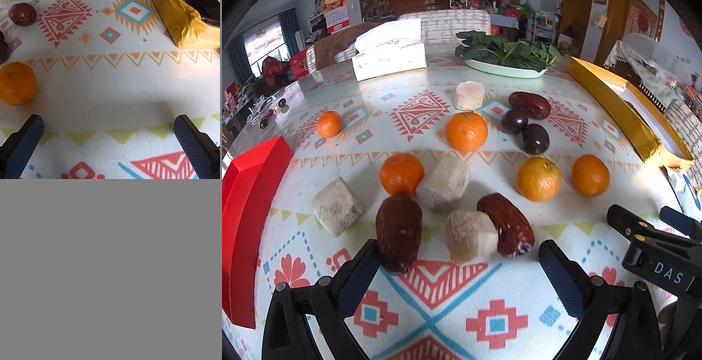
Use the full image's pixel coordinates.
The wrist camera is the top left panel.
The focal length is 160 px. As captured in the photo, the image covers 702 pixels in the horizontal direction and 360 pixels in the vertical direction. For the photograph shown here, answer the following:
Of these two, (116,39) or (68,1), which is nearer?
(116,39)

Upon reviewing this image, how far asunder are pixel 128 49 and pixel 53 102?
8.7 centimetres

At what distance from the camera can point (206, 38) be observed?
0.127 meters

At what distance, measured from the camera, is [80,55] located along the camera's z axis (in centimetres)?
14.7

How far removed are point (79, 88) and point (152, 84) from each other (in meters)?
0.063

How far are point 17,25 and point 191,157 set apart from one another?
22.0cm

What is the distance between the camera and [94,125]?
117mm

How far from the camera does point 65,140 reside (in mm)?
112

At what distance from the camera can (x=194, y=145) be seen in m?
0.080

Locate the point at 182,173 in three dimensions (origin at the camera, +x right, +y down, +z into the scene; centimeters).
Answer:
(5.4, 6.5, 9.8)

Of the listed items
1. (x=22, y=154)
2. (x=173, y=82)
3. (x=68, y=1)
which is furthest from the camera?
(x=68, y=1)

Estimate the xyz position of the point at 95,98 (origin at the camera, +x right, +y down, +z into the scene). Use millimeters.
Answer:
(-11, 8, 127)

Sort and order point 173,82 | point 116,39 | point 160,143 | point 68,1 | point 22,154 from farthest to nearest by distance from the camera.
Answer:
point 68,1 > point 116,39 > point 173,82 > point 160,143 > point 22,154

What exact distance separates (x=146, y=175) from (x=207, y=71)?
115 millimetres

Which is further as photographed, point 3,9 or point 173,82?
point 3,9

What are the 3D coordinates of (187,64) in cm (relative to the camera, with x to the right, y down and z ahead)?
(7.8, -2.3, 14.3)

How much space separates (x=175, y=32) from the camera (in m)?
0.144

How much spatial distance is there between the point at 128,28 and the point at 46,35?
0.307ft

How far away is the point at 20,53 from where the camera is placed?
14.9 centimetres

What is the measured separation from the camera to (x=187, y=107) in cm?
12.3

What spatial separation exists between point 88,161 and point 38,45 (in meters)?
0.127

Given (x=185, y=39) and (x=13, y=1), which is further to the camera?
(x=13, y=1)

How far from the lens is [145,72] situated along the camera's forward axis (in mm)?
139
